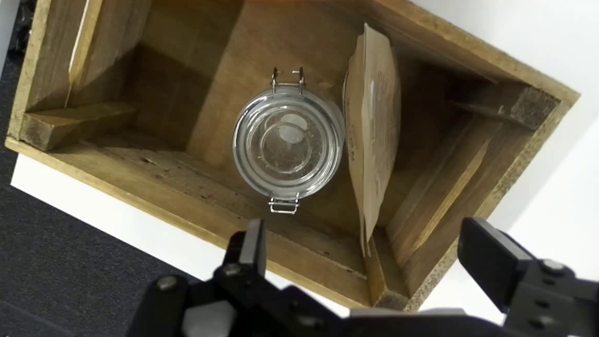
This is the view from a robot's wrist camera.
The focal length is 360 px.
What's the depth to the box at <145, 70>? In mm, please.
387 mm.

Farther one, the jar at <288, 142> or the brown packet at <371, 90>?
The jar.

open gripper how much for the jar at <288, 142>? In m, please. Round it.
0.10 m.

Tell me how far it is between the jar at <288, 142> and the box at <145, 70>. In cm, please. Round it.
20 cm.

